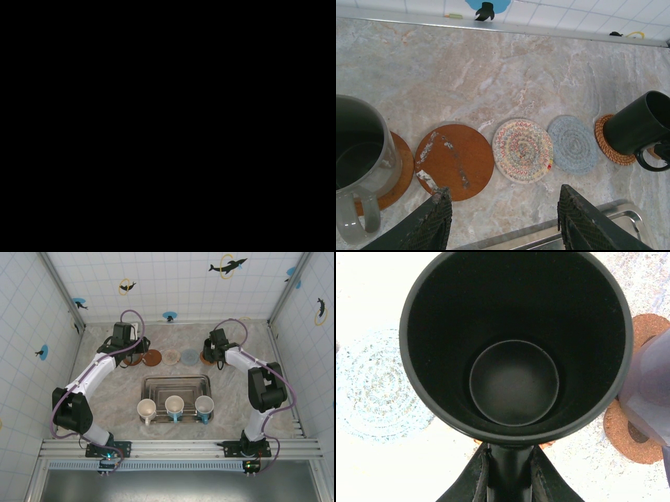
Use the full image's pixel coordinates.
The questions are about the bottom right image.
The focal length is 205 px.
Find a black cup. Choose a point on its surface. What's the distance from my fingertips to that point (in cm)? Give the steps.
Where the fingertips would meet: at (509, 452), depth ≈ 9.5 cm
Black cup: at (513, 382), depth ≈ 12.8 cm
Ahead = object depth - fingertip depth = 12.8 - 9.5 = 3.3 cm
Right of the fingertips ≈ 0.3 cm
Down from the fingertips ≈ -3.2 cm
Distance = √(ahead² + right² + down²) = √(3.3² + 0.3² + (-3.2)²) = 4.6 cm
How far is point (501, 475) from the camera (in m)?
0.088
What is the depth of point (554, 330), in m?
0.114
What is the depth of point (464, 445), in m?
0.167
